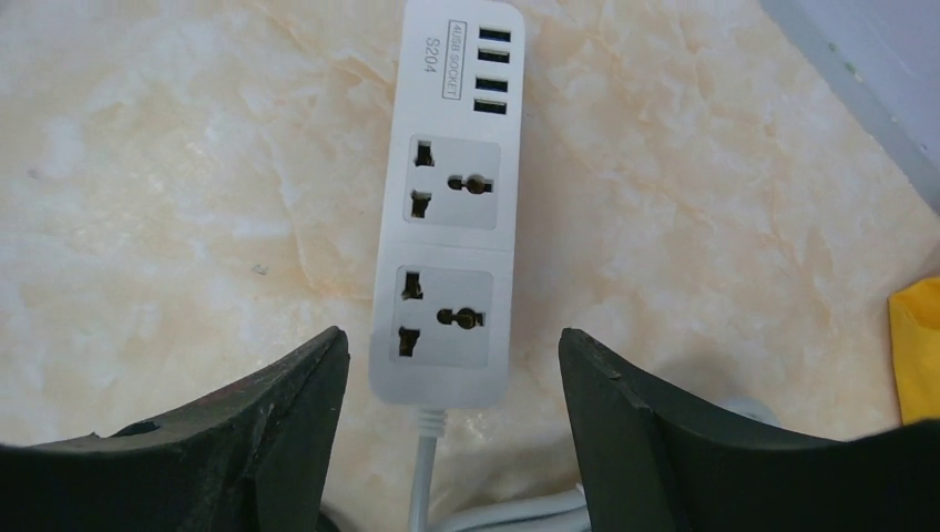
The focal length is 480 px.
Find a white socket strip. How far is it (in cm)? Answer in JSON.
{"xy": [449, 222], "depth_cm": 17.1}
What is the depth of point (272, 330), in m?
0.210
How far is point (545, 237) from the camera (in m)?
0.223
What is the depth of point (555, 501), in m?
0.209
